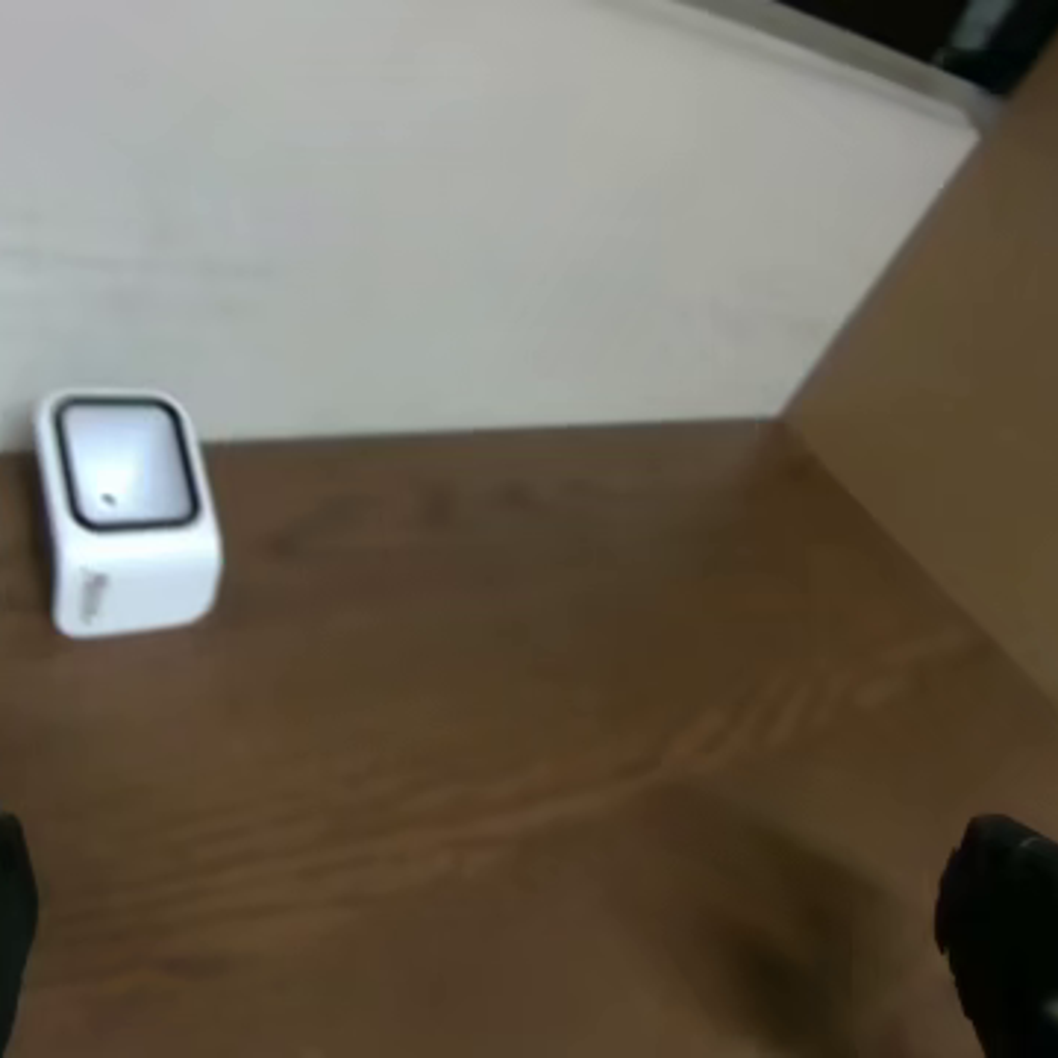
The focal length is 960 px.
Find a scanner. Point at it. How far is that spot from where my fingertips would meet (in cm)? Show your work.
Where the fingertips would meet: pixel (471, 868), depth ≈ 9.5 cm
Scanner: pixel (130, 506), depth ≈ 51.6 cm
Forward = object depth - fingertip depth = 51.6 - 9.5 = 42.1 cm
Right of the fingertips ≈ -18.9 cm
Down from the fingertips ≈ -4.7 cm
Straight-line distance = √(forward² + right² + down²) = √(42.1² + (-18.9)² + (-4.7)²) = 46.4 cm
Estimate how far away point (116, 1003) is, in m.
0.409
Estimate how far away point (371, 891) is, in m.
0.494
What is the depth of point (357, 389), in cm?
72.1
